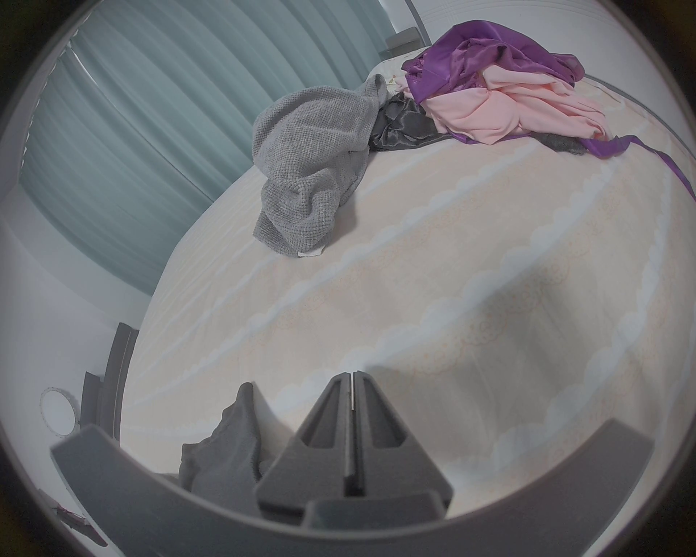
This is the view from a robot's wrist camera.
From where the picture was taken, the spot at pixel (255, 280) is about 0.204 metres away.
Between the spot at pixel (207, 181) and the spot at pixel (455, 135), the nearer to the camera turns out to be the spot at pixel (455, 135).
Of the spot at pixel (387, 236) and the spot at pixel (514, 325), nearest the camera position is the spot at pixel (514, 325).
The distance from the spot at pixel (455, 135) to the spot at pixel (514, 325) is 0.217 metres.
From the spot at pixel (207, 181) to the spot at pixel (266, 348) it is 1.511 metres.
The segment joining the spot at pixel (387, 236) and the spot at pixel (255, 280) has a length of 0.154 metres.
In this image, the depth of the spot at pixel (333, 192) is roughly 0.157 metres.
